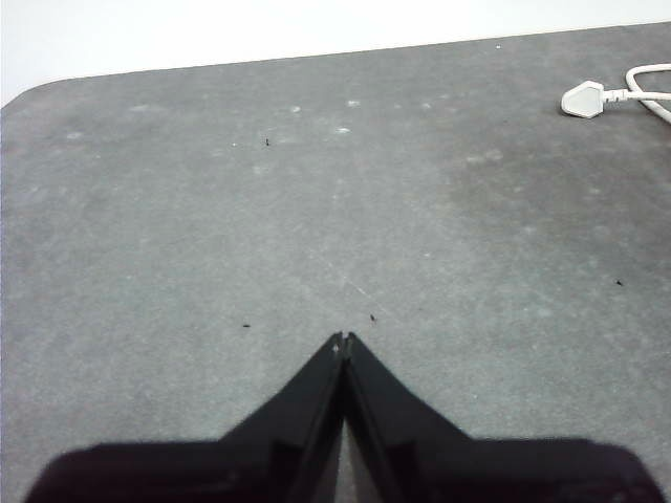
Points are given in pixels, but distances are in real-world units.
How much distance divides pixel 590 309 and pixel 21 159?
51.0 cm

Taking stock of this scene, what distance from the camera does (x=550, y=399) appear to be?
0.729 ft

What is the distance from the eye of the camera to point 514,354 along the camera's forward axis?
0.244m

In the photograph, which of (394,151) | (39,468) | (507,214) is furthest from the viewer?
(394,151)

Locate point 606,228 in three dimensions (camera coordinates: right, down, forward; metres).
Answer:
(0.176, -0.016, 0.321)

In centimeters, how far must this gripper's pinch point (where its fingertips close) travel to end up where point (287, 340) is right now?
13.3

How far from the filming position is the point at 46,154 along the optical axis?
0.472 m

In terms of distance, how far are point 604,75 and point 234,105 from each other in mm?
423

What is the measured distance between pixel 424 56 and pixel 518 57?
121 millimetres

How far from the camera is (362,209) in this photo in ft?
1.178

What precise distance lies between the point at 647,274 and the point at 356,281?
173mm

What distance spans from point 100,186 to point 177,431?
272 millimetres

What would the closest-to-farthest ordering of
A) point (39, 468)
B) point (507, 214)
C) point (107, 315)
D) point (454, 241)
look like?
point (39, 468)
point (107, 315)
point (454, 241)
point (507, 214)

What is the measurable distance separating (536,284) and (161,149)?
0.364m

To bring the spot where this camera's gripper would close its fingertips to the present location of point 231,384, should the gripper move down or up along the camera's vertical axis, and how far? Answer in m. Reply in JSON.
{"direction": "down", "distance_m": 0.040}

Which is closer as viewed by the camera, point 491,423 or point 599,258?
point 491,423

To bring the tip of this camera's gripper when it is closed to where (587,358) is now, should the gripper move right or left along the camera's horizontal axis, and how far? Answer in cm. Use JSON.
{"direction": "right", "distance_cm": 12.2}

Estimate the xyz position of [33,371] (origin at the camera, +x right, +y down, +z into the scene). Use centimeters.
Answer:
(-16.6, 6.4, 25.5)

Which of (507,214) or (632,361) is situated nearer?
(632,361)

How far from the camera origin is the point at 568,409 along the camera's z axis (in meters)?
0.218

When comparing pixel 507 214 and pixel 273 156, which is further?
pixel 273 156

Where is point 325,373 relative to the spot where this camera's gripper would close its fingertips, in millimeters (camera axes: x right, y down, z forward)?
(-4, 0, -28)

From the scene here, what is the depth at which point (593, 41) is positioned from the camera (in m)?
0.650

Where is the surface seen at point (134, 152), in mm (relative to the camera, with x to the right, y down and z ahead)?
(-202, -97, 463)

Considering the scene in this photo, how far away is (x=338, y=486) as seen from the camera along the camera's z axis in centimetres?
19.6

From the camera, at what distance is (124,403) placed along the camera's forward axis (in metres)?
0.235

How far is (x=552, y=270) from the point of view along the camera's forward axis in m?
0.292
